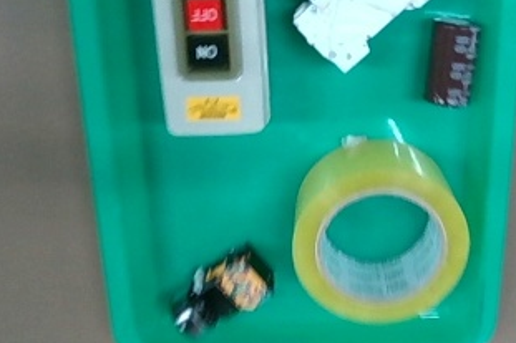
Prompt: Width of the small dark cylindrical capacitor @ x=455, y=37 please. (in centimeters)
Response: approximately 2.7 cm

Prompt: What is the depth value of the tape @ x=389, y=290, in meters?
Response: approximately 0.425 m

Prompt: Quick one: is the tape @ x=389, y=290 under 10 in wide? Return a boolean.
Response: true

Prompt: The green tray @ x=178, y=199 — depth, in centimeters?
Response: approximately 43.5 cm

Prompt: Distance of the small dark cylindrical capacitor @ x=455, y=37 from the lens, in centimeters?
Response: approximately 38.3 cm

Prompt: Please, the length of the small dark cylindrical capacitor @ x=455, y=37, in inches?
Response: approximately 2.1 in

